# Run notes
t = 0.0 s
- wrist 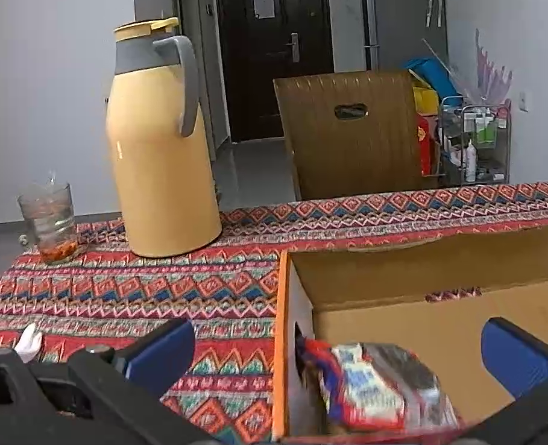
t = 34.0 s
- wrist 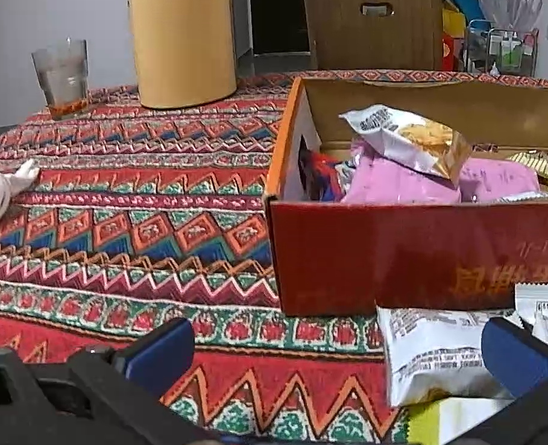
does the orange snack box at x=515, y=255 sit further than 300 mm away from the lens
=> No
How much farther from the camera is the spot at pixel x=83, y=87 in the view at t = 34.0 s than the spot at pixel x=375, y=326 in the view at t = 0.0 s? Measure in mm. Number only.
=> 204
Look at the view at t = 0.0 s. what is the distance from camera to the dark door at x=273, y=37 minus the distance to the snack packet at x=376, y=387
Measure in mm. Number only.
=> 4283
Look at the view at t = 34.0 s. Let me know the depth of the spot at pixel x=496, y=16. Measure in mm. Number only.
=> 2231
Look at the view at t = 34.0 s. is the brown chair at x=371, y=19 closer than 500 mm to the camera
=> No
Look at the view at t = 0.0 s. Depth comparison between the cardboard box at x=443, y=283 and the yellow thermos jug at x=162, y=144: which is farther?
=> yellow thermos jug
